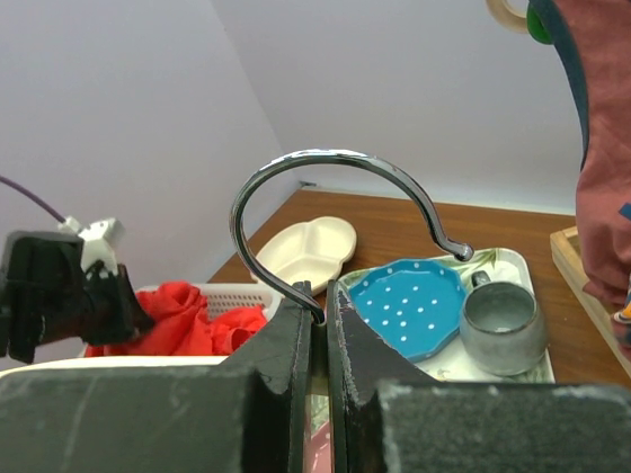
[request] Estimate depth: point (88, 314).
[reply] 19.9 inches
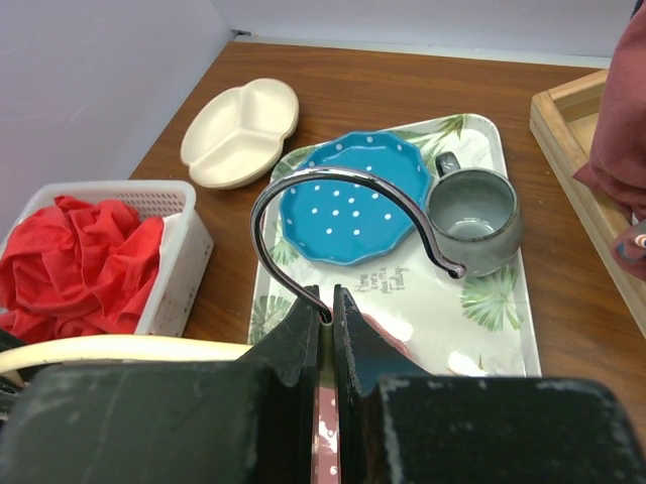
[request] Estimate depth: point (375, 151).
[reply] 20.7 inches
